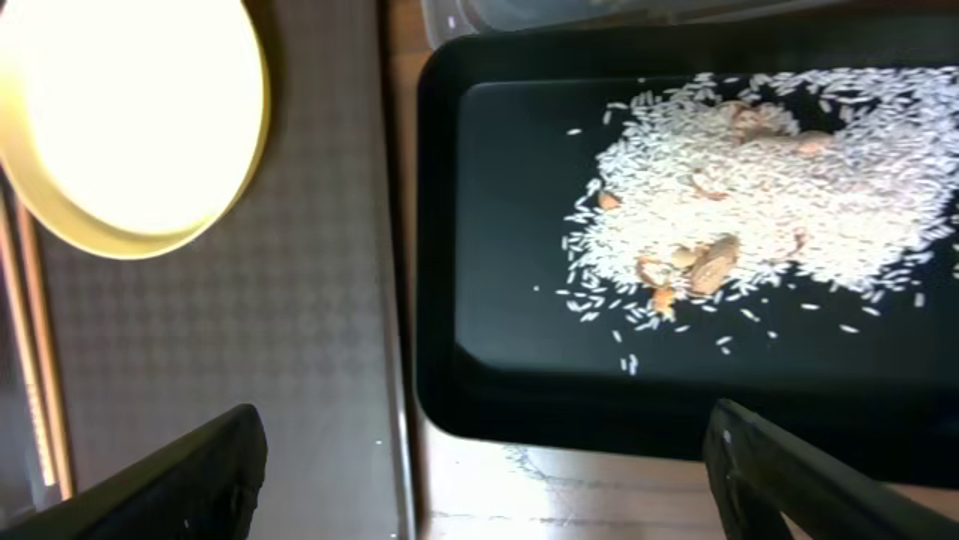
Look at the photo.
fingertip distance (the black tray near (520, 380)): 173mm
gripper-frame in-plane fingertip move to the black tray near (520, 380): right 24mm, down 94mm
